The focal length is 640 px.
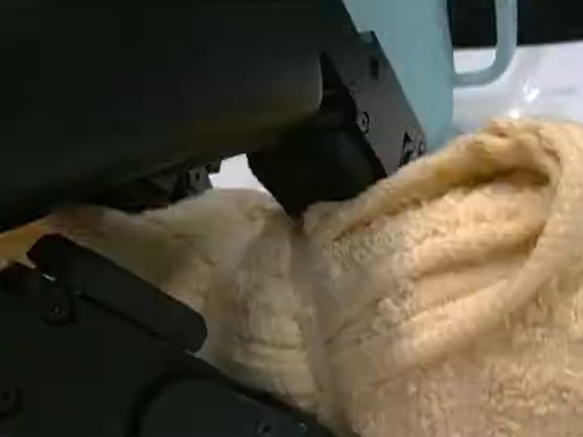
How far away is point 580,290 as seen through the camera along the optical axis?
100 mm

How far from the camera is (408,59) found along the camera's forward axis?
0.858 ft

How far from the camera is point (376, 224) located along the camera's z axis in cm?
11.6

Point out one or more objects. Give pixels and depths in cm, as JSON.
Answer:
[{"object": "towel", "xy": [553, 318], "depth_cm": 10.1}]

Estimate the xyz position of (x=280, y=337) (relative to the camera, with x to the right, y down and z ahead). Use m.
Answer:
(-0.002, 0.022, 0.117)

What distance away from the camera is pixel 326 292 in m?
0.117

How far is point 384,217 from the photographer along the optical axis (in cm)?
11.6

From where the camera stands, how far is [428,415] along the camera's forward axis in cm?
11.0

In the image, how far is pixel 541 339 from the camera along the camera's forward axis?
101mm

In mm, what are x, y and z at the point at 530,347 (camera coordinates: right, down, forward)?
(40, 21, 102)

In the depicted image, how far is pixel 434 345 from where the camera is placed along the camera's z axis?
0.104m
